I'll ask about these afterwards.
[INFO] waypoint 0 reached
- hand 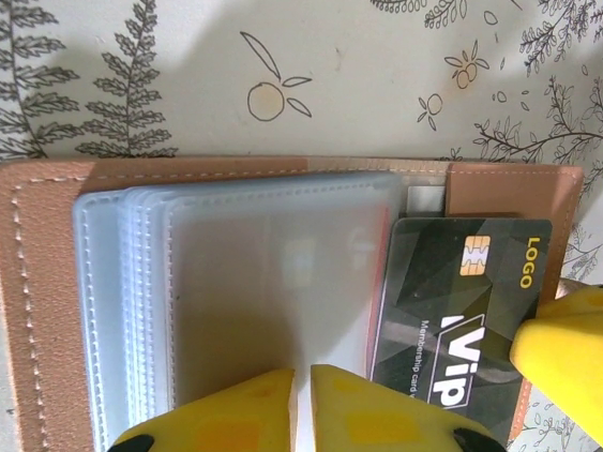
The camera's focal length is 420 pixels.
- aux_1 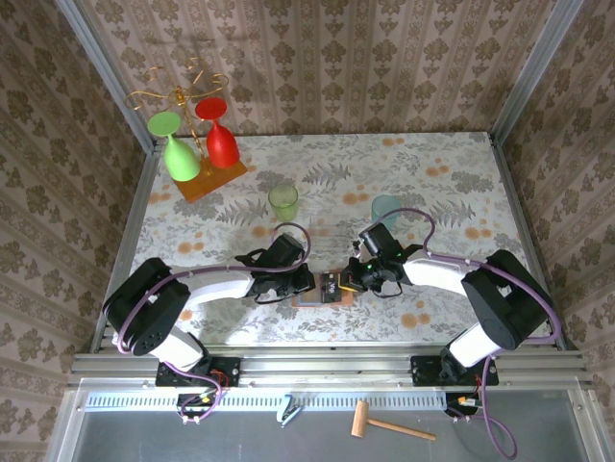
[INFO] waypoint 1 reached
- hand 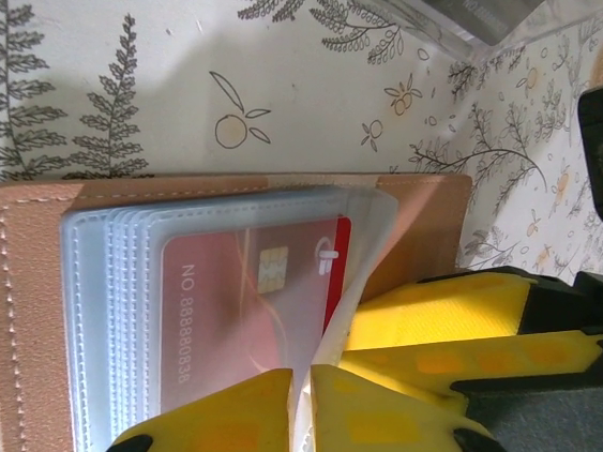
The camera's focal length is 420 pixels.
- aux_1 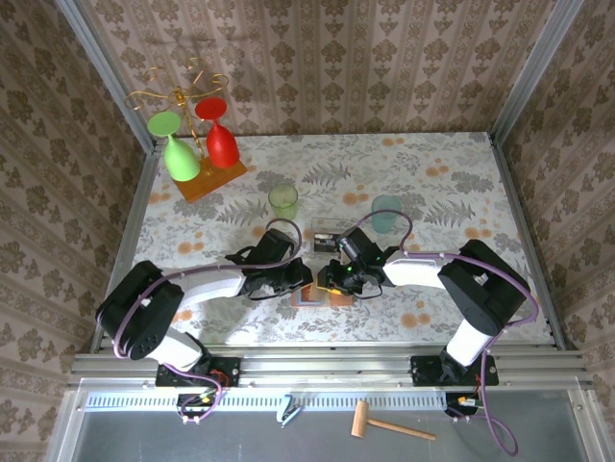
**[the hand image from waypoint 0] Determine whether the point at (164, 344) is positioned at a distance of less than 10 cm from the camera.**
yep

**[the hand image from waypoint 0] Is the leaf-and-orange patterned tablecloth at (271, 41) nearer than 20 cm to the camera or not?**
yep

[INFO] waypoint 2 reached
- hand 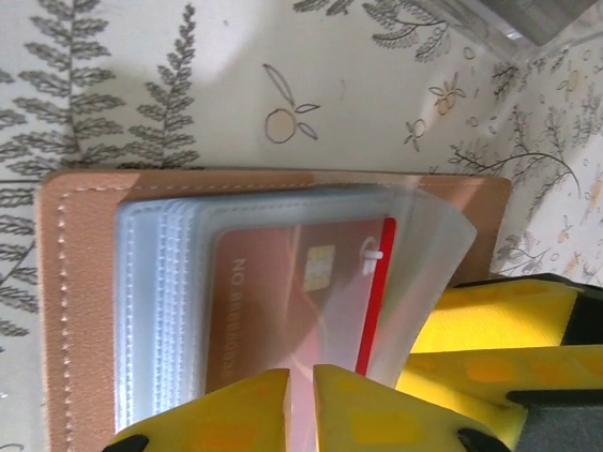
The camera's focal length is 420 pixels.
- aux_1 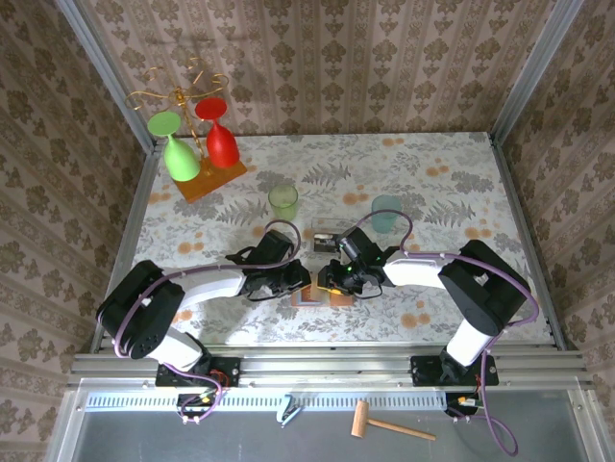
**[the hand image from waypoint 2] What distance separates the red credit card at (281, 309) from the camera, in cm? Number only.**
9.2

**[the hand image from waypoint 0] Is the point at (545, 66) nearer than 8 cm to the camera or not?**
nope

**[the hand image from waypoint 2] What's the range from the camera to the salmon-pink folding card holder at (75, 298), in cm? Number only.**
7.4

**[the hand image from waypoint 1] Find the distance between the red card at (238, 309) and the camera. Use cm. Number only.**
9.4

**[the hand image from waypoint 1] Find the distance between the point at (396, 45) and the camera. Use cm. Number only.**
12.7

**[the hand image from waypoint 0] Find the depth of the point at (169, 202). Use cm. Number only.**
6.6

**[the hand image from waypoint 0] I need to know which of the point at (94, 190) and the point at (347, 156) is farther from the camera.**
point at (347, 156)

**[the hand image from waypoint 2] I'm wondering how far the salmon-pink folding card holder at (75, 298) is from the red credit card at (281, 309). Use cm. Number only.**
4.1

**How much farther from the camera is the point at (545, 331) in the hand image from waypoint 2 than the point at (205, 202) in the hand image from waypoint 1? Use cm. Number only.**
4.2

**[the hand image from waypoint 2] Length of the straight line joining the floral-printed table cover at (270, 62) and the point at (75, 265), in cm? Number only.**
5.7

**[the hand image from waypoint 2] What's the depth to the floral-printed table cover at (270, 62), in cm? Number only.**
9.1

